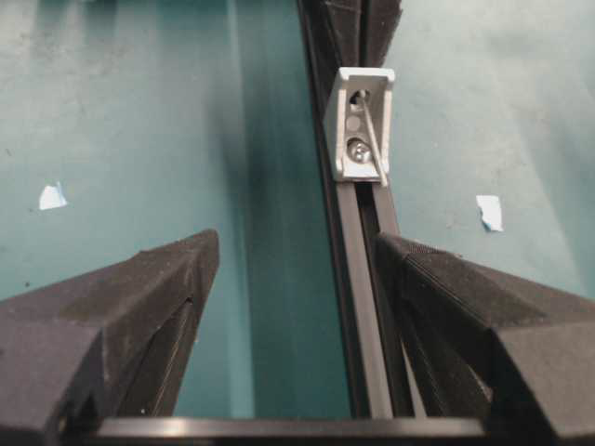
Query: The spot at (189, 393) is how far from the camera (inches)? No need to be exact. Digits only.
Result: 8
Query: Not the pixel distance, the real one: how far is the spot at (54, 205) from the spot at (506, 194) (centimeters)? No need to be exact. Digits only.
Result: 19
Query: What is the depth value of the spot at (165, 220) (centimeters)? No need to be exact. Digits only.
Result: 23
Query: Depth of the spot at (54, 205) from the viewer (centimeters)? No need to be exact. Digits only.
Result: 22
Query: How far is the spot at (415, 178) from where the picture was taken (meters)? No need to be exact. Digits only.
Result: 0.26
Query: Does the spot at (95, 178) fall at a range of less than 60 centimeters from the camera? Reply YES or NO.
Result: YES
